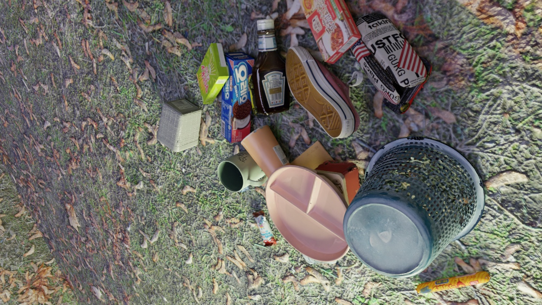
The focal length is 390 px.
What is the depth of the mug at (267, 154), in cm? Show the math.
Opposite edges: (252, 131), (277, 169)
True size ≈ 10.6 cm
Size in the image = √((277 - 252)² + (169 - 131)²) = 45 px
Distance = focal length · true size / size in the image = 390 · 10.6 / 45 = 91.9 cm
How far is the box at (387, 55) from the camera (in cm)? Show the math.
Opposite edges: (364, 15), (417, 86)
True size ≈ 15.5 cm
Size in the image = √((417 - 364)² + (86 - 15)²) = 89 px
Distance = focal length · true size / size in the image = 390 · 15.5 / 89 = 67.9 cm
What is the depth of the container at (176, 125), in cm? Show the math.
Opposite edges: (179, 99), (179, 151)
True size ≈ 14.3 cm
Size in the image = 151 - 99 = 52 px
Distance = focal length · true size / size in the image = 390 · 14.3 / 52 = 107.2 cm
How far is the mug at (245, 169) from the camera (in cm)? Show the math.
Opposite edges: (234, 154), (258, 186)
True size ≈ 9.7 cm
Size in the image = √((258 - 234)² + (186 - 154)²) = 40 px
Distance = focal length · true size / size in the image = 390 · 9.7 / 40 = 94.6 cm
